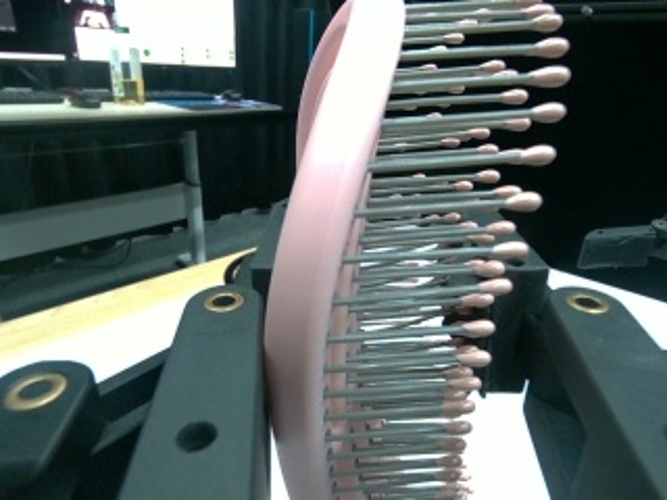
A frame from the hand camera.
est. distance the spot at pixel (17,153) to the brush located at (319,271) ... 191.8 centimetres
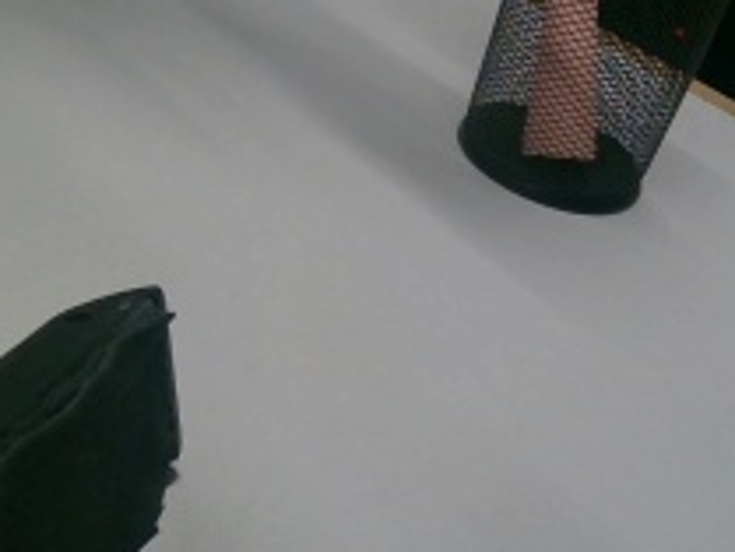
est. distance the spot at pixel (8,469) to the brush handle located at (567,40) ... 24.7 centimetres
